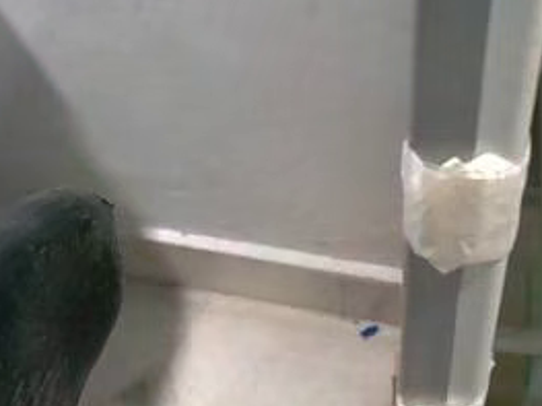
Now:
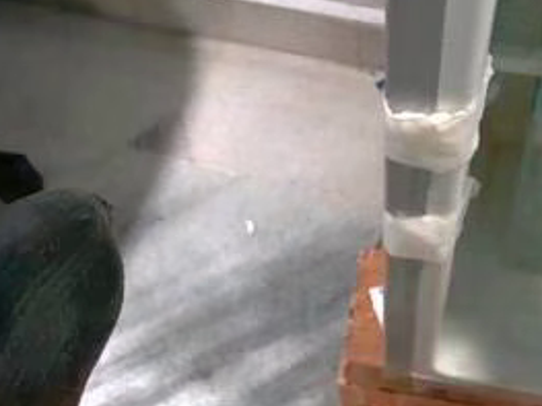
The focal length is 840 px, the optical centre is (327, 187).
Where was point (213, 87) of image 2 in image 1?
[200, 338]
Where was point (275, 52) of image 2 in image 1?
[261, 303]
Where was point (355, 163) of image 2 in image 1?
out of view
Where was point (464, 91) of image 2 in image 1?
[471, 388]
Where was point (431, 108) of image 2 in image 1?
[442, 403]
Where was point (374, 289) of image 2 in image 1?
out of view
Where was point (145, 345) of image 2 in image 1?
out of view
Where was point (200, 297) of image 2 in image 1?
out of view
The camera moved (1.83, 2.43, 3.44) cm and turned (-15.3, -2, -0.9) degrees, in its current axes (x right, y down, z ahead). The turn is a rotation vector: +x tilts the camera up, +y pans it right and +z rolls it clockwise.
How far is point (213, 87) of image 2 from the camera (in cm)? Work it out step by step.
In image 1: (200, 338)
Lens distortion: small
Corrected for the turn = (200, 338) rotated by (15.3, 2, 0.9) degrees = (231, 110)
Parallax in y = 110 - 87 = 23 px
Pixels from centre = 110 - 187 = -77 px
Depth = (focal length * move down - pixels from centre * move ahead) / parallax = (840 * 2.43 - (-77) * 3.44) / 23 = (2041.2 - (-264.88)) / 23 = 2306.08 / 23 = 100.3 cm
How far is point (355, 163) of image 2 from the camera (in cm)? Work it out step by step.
In image 1: out of view, so can't triangulate
Depth ≈ 92.5 cm
